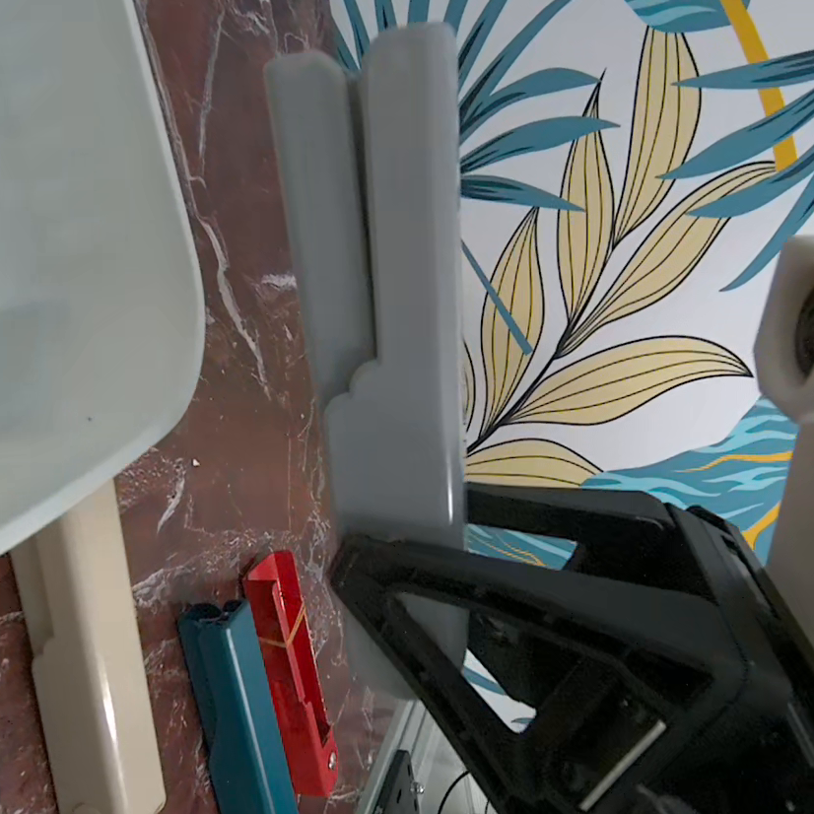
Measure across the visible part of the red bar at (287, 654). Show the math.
True span ≈ 14.0 cm
Opposite edges: (266, 557), (318, 795)
Span in the image = √((318 − 266)² + (795 − 557)²) = 244 px
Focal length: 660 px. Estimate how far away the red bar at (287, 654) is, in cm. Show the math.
Depth = focal length × true span ÷ span in the image = 660 × 14.0 ÷ 244 = 37.9 cm
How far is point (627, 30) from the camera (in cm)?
59.6
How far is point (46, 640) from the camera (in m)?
0.234
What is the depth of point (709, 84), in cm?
58.3
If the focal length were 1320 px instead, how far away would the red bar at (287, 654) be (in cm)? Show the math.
Depth = focal length × true span ÷ span in the image = 1320 × 14.0 ÷ 244 = 75.7 cm
